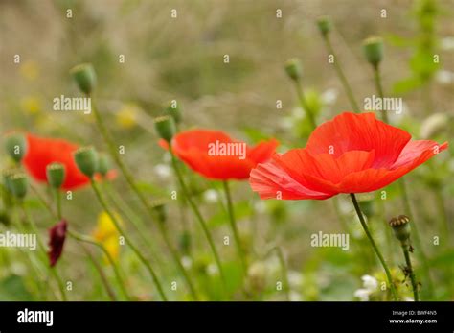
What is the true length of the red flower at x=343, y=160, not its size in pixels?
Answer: 7.6 cm
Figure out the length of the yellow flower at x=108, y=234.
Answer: 2.8 cm
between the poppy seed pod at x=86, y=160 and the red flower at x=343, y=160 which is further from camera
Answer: The poppy seed pod
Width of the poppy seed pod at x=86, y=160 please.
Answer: 1.0 cm
